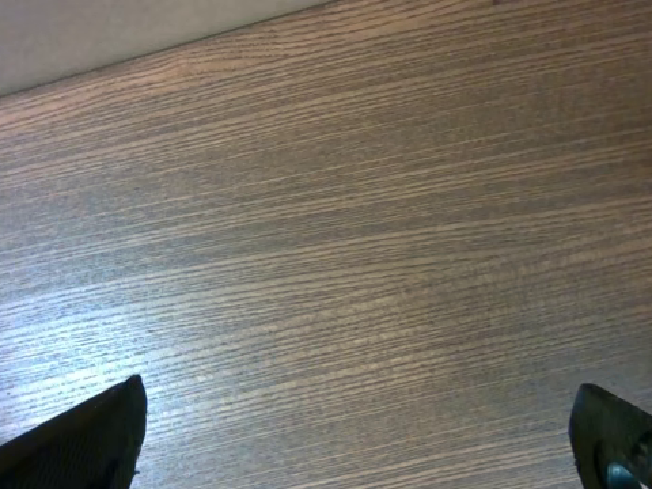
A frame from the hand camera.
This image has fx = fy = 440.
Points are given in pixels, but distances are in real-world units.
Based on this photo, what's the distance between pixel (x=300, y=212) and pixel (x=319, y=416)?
The distance separating pixel (x=300, y=212) and pixel (x=319, y=416) is roughly 3.6 inches.

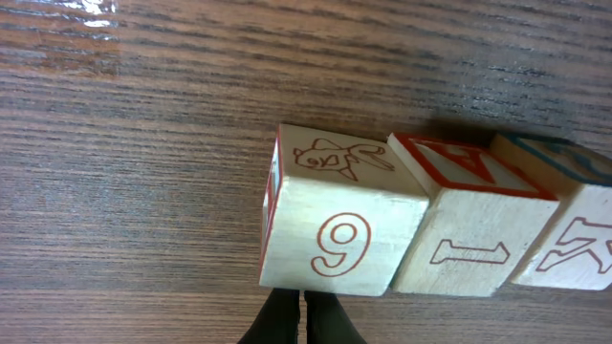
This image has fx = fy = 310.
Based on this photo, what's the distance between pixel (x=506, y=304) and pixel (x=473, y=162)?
The distance separating pixel (x=506, y=304) and pixel (x=473, y=162) is roughly 3.6 inches.

